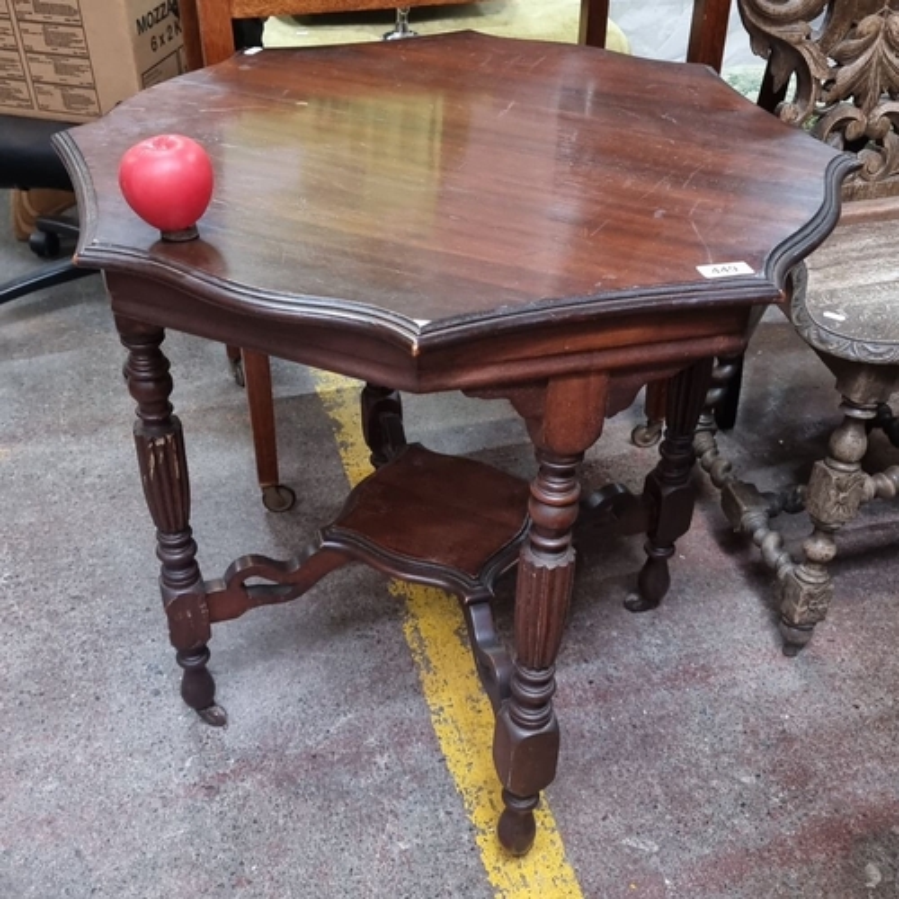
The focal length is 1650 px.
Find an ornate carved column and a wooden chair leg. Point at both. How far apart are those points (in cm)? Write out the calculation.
Ornate carved column: pixel (543, 597), depth ≈ 170.4 cm
Wooden chair leg: pixel (265, 432), depth ≈ 237.9 cm
Offset across the image ≈ 40.5 cm
Depth offset = 237.9 − 170.4 = 67.5 cm
Straight-line distance = √(offset across the image² + depth offset²) = √(40.5² + 67.5²) = 78.7 cm
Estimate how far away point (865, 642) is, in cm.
222.6
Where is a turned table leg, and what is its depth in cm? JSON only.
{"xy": [169, 511], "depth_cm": 190.4}
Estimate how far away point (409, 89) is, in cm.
196.9
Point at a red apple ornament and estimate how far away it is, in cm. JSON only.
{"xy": [168, 184], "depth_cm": 155.9}
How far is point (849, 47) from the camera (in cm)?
215.7
